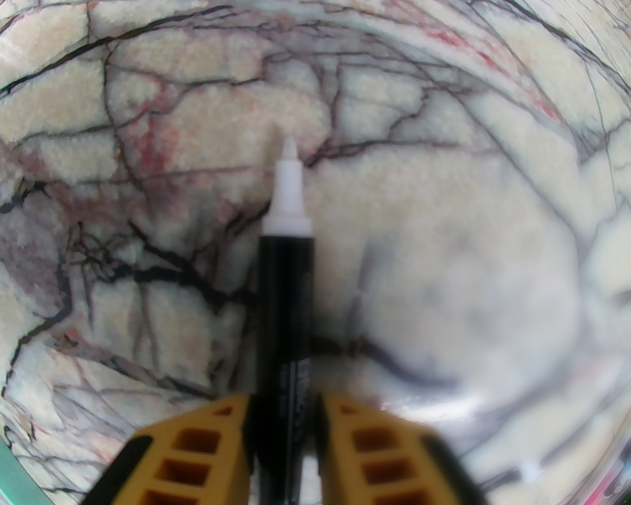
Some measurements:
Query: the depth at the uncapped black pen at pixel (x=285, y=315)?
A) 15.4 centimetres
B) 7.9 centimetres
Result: B)
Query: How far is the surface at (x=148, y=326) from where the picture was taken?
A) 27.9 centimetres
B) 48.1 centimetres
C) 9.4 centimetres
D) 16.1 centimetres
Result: C)
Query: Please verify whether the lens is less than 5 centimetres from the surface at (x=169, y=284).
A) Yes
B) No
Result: B)
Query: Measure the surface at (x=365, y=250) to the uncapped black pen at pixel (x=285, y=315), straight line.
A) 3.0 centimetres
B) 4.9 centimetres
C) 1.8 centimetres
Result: A)
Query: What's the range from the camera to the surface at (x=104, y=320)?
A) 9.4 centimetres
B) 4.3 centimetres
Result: A)
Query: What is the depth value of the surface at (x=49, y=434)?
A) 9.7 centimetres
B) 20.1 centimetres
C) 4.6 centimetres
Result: A)
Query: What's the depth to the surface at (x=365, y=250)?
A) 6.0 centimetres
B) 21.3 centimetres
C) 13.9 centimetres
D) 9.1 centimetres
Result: D)
